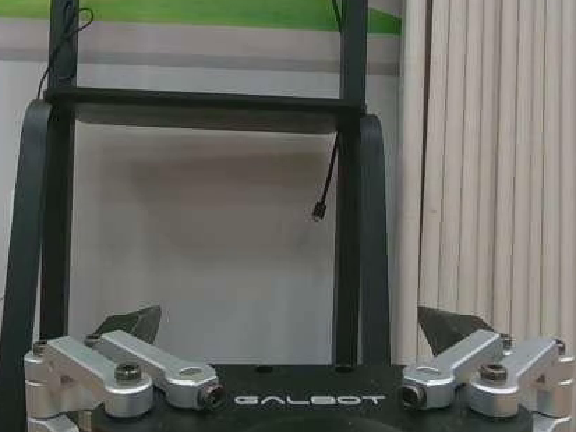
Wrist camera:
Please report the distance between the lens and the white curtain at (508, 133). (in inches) 38.8 inches
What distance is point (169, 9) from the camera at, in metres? 1.057 metres
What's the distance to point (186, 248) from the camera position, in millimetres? 1087 millimetres
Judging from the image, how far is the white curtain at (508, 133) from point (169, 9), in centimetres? 68.7 centimetres
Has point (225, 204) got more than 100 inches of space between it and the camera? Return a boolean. false
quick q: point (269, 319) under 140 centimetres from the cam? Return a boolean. true
